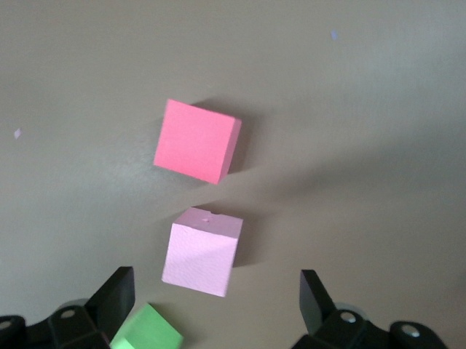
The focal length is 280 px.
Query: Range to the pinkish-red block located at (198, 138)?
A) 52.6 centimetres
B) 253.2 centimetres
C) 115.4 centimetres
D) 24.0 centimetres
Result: D
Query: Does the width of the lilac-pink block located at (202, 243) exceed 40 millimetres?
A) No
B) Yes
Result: B
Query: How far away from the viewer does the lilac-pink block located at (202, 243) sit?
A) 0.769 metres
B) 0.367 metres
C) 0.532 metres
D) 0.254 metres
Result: D
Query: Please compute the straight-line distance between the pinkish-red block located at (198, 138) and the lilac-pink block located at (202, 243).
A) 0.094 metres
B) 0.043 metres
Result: A
